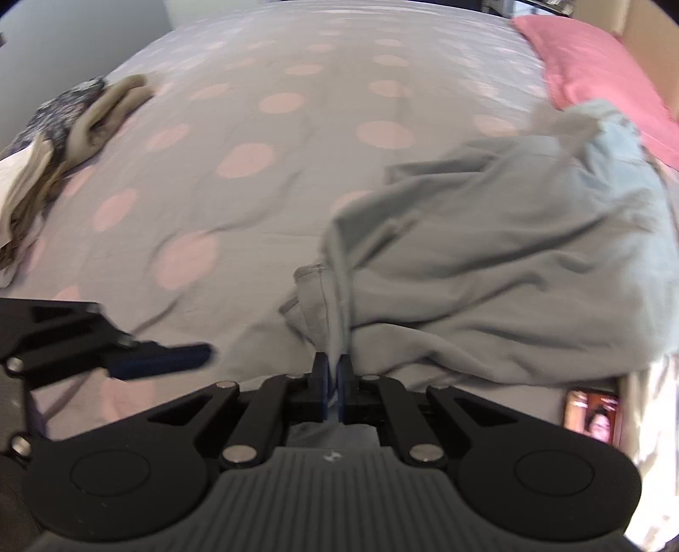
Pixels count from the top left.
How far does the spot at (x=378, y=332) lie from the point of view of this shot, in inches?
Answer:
8.0
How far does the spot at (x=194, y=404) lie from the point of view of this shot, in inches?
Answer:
3.0
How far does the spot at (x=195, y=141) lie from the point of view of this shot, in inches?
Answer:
15.6
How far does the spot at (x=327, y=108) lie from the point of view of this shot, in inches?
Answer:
16.7
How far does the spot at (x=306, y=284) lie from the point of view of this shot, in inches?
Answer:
7.7
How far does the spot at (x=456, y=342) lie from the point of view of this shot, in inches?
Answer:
8.1
